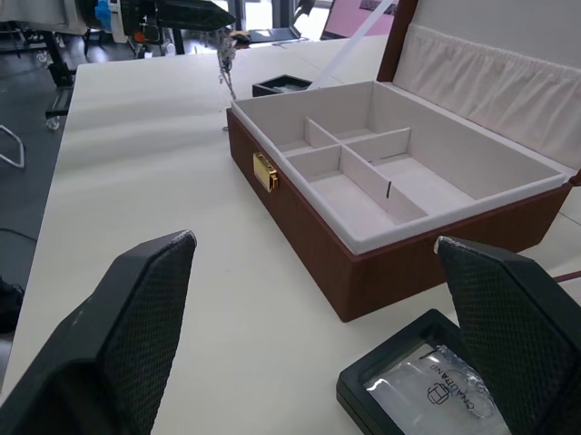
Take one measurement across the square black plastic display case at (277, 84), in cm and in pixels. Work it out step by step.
Physical size ≈ 8.3 cm
Edge pixels: (252, 88), (309, 80)
Size in the image = √((309 - 252)² + (88 - 80)²) = 58 px
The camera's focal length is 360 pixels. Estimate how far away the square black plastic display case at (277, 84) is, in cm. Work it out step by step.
Distance = focal length × physical size / size in the image = 360 × 8.3 / 58 = 51.5 cm
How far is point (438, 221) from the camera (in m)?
0.19
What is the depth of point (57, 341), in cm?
5.8
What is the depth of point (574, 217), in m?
0.28
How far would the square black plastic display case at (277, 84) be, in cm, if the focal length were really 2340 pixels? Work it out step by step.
Distance = focal length × physical size / size in the image = 2340 × 8.3 / 58 = 334.9 cm
